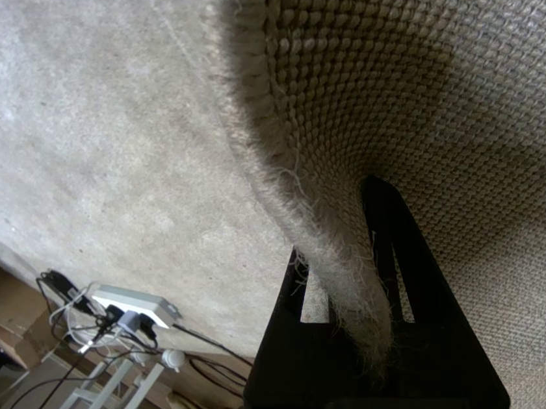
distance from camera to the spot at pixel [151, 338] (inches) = 31.3
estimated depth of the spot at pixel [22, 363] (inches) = 50.9
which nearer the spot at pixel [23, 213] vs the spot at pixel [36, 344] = spot at pixel [23, 213]
